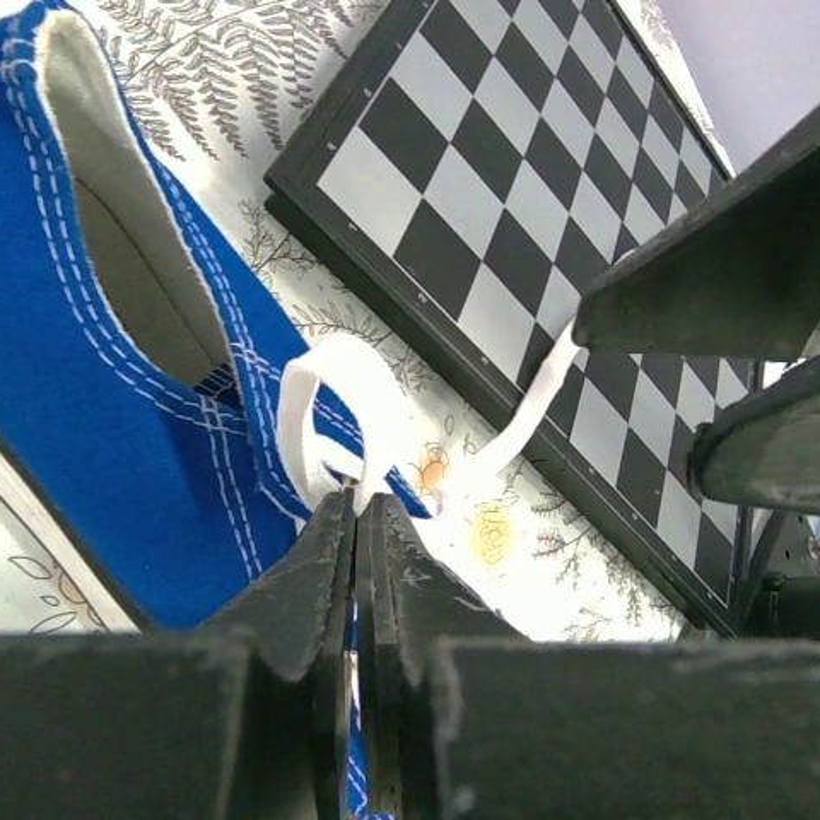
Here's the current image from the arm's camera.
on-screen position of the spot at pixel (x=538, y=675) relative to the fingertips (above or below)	below
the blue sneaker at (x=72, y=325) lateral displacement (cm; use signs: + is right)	-5.5
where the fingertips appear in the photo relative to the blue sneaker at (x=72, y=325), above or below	below
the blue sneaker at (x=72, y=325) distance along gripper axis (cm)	2.0
